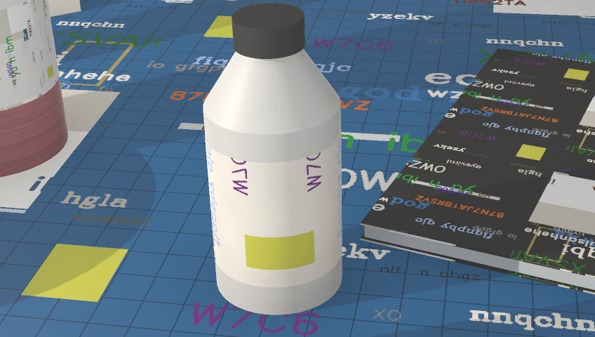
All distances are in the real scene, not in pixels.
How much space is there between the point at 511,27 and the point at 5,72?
1.246 feet

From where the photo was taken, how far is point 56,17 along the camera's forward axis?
79.9 centimetres

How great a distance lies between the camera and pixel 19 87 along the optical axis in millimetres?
560

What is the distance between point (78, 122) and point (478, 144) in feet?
0.808

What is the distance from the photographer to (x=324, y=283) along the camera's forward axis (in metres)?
0.459

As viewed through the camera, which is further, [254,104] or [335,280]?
[335,280]

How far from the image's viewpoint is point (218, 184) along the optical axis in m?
0.437

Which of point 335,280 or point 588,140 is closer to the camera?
point 335,280

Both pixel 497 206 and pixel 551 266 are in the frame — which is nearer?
pixel 551 266

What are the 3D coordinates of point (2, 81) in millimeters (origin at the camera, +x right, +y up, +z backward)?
(-160, 47, -552)

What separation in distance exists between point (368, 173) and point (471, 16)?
0.259 meters

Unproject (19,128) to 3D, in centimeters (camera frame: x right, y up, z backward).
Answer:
(-15.5, 2.2, -56.9)

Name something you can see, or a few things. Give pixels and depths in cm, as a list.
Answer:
- bottle (274, 168): 42.0 cm

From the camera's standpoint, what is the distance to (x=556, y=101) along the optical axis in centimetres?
61.9

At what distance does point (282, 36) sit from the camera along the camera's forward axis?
1.342ft

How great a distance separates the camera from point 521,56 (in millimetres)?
681

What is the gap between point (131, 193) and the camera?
0.555m

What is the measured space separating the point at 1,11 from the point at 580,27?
1.392 ft
